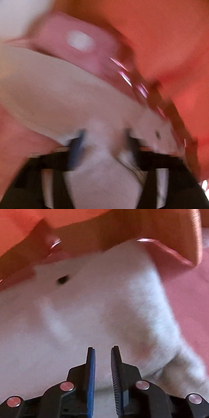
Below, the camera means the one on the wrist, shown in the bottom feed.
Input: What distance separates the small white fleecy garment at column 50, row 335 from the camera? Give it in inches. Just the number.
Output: 8.1
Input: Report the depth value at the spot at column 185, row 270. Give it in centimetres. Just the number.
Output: 19.1
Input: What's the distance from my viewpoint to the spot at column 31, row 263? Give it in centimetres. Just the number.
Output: 31.7
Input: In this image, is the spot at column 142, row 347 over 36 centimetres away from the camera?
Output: no
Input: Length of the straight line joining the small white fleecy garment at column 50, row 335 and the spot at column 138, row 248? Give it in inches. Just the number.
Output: 6.7
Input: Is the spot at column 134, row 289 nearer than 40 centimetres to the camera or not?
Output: yes
